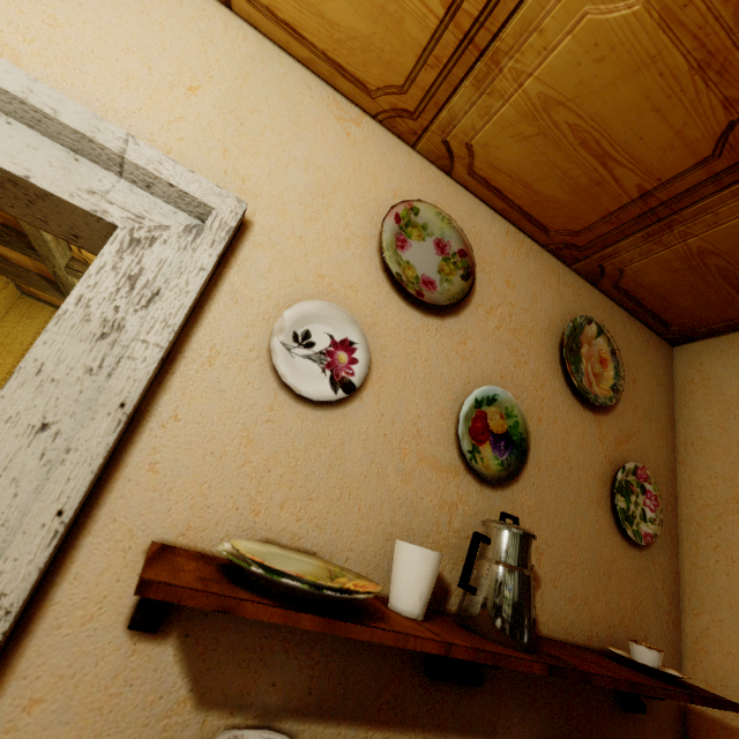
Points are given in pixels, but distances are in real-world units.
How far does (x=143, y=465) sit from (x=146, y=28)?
1.11 m

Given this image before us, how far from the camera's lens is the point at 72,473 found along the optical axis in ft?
2.12

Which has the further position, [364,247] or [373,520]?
[364,247]

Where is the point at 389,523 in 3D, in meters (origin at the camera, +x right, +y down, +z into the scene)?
(0.05, 0.40, 0.96)

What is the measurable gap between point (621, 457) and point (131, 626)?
165 cm

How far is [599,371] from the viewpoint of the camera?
4.95ft

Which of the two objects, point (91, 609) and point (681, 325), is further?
point (681, 325)

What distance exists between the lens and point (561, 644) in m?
1.06

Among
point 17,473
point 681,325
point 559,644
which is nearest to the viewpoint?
point 17,473

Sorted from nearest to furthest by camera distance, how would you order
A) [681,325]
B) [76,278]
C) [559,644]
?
[559,644] → [681,325] → [76,278]

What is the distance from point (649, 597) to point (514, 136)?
5.55 feet

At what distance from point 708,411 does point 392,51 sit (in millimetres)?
1882

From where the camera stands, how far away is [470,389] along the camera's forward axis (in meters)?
1.19

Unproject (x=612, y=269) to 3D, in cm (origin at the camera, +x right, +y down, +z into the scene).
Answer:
(102, -42, 155)

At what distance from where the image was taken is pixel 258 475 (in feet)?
2.76

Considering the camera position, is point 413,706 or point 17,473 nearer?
point 17,473

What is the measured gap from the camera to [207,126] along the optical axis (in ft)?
3.21

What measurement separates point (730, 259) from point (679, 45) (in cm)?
83

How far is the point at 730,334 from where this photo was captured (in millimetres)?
1671

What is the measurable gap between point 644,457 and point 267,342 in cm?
160

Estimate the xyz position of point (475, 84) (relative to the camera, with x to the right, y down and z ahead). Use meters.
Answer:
(0.31, -0.84, 1.09)

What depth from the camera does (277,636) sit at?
788mm

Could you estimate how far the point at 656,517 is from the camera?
1437mm
